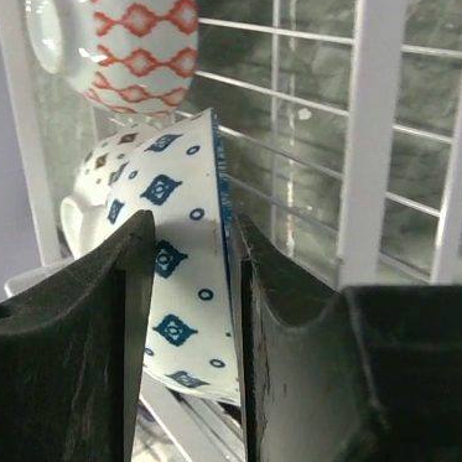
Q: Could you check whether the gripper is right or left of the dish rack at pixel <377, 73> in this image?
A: Left
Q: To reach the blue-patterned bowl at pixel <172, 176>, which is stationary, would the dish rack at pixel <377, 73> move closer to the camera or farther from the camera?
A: Farther
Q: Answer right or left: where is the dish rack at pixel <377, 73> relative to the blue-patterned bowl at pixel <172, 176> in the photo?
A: Right
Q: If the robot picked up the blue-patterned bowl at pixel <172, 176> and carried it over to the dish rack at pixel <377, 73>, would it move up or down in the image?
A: Up
